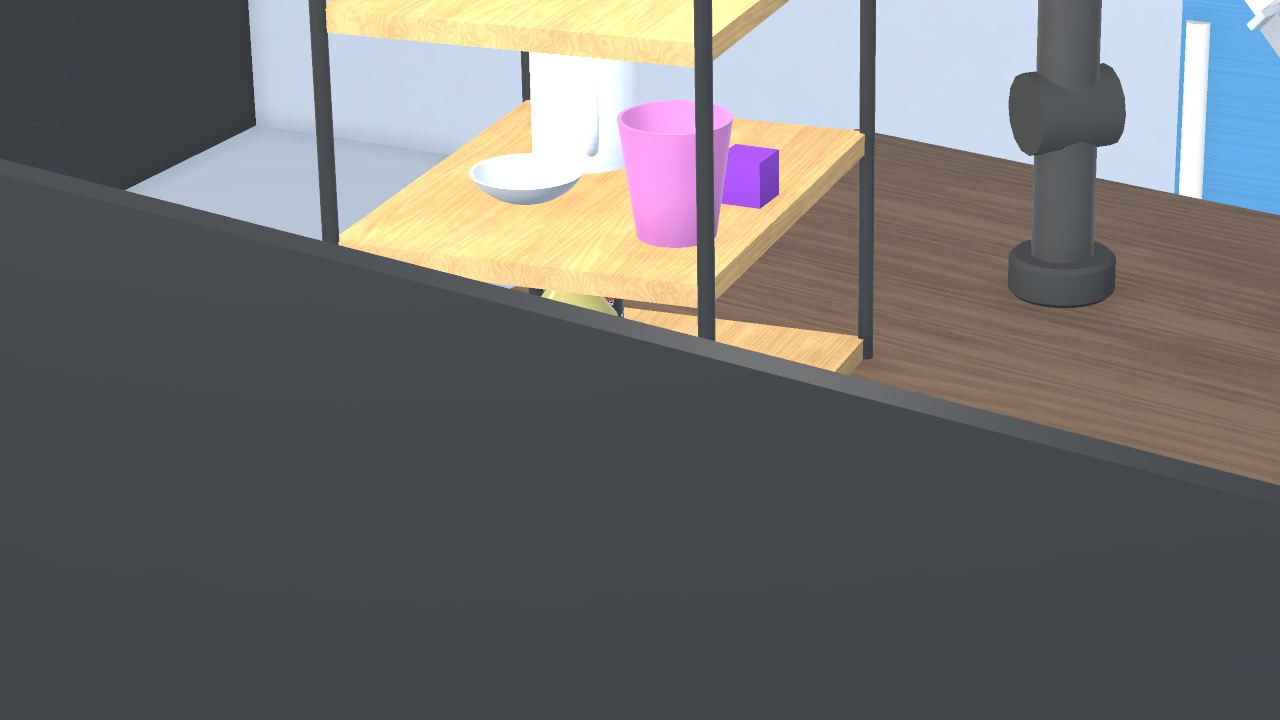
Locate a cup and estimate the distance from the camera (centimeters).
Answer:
(669, 168), 234.0 centimeters

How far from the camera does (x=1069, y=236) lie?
109.22 inches

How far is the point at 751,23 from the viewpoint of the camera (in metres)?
2.321

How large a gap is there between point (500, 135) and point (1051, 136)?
464mm

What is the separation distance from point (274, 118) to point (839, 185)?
3154 millimetres

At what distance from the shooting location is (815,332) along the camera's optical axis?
269.3 centimetres

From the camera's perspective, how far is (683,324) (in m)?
2.715

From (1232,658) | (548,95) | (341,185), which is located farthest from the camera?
(341,185)

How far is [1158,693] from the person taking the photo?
1559 millimetres

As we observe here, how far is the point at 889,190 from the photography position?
3074 mm

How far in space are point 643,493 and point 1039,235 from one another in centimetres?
112.9

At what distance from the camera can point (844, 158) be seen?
8.423 feet

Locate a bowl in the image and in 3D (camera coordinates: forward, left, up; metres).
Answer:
(526, 177), at (2.508, 0.087, 0.139)

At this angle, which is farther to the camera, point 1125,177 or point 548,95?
point 1125,177

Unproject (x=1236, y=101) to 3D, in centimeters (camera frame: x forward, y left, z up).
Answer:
(374.4, -68.0, 29.4)

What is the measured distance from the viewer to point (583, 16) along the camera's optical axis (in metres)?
2.301

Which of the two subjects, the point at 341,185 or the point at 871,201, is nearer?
the point at 871,201

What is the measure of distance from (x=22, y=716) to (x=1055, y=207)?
1054mm

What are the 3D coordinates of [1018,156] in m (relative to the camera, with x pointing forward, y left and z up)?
(5.409, -0.623, 0.335)
